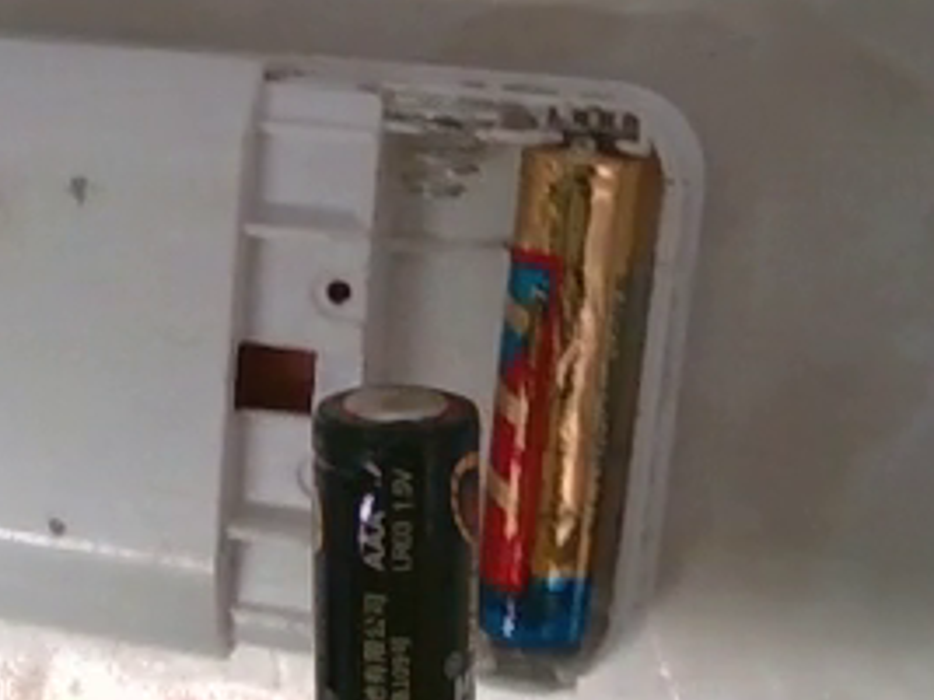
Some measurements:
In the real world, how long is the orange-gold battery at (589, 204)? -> 0.043 m.
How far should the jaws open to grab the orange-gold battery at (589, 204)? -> 0.012 m.
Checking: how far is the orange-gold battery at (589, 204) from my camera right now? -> 0.111 m.
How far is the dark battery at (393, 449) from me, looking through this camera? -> 0.081 m.
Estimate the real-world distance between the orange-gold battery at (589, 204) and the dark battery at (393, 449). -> 0.038 m.
